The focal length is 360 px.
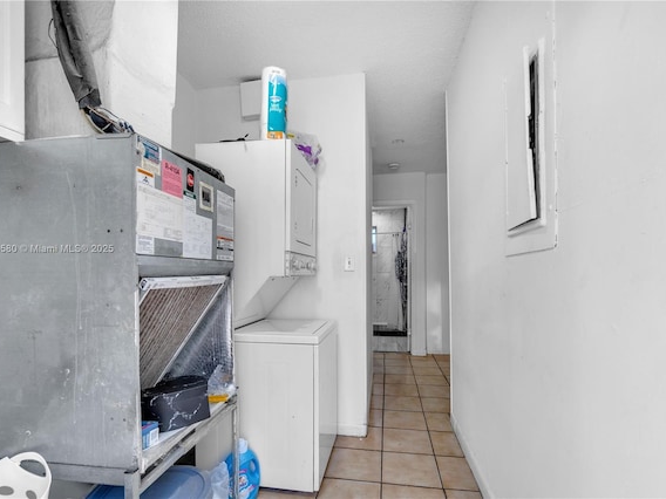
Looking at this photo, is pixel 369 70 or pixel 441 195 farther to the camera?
pixel 441 195

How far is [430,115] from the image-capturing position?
3.42 meters

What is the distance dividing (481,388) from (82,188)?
2.02 m

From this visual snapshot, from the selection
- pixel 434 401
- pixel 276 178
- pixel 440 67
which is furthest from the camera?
pixel 434 401

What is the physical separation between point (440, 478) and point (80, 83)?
2.53 meters

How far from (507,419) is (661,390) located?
100 cm

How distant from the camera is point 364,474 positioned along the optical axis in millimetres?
2155

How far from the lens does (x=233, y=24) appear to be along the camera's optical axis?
2208 millimetres

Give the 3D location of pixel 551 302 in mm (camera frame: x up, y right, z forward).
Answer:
(-177, 725, 1172)

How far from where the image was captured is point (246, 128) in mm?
2870

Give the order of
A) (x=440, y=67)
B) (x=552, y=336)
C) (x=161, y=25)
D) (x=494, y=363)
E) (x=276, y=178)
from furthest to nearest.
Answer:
(x=440, y=67) → (x=276, y=178) → (x=494, y=363) → (x=161, y=25) → (x=552, y=336)

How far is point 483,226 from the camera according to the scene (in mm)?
1906

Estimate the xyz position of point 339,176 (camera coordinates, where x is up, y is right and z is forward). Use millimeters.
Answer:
(567, 52, 2769)

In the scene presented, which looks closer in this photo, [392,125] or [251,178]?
[251,178]

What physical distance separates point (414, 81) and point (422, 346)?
3.70 meters

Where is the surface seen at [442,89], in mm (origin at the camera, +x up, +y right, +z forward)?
(1325, 910, 2946)

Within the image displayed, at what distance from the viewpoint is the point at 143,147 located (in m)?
0.98

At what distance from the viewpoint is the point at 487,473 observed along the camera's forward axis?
1.84 m

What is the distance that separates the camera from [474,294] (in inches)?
82.3

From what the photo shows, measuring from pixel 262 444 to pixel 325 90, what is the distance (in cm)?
248

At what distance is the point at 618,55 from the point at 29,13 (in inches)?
66.8

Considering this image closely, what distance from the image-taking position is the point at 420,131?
3.81 meters

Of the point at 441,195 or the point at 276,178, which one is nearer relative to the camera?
the point at 276,178
